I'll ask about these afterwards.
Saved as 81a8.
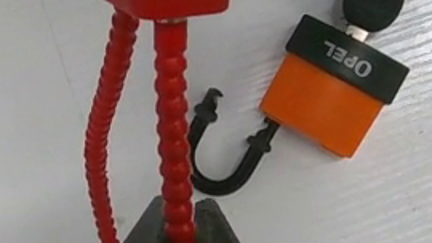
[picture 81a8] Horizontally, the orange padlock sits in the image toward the right.
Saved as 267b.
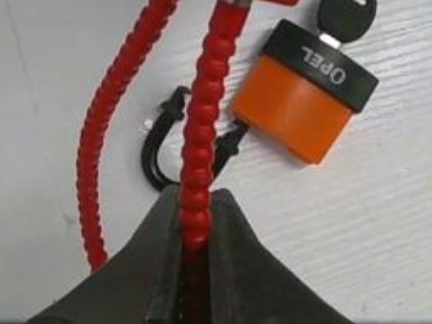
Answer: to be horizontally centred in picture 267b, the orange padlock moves left.
